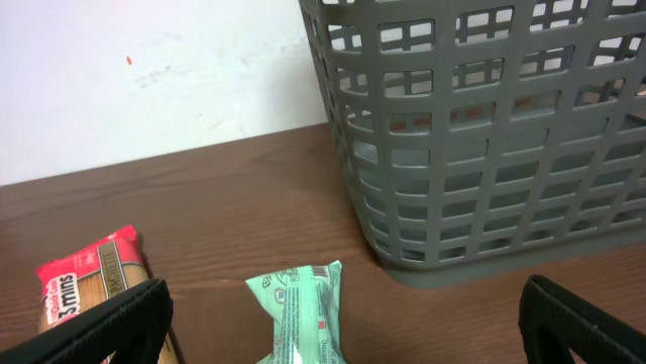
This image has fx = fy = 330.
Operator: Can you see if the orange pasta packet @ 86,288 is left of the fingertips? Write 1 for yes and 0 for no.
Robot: 1
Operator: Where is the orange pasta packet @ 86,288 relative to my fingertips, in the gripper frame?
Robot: left: 21.6 cm, down: 14.3 cm and forward: 15.0 cm
